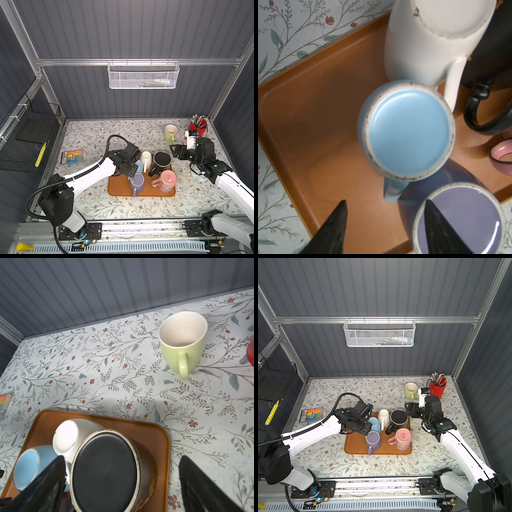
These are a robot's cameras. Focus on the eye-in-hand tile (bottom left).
Which way, and how far, should the hand shift sideways to be centered on the black mug near x=104, y=469?
A) right 2.1 centimeters B) left 2.1 centimeters
B) left 2.1 centimeters
How far to go forward till I'm level with the black mug near x=104, y=469?
A) 11.3 centimeters B) 5.6 centimeters
B) 5.6 centimeters
Need the vertical delta between the gripper's pointing axis and the black mug near x=104, y=469 in tool coordinates.
A) down 9.2 centimeters B) up 9.2 centimeters
A) down 9.2 centimeters
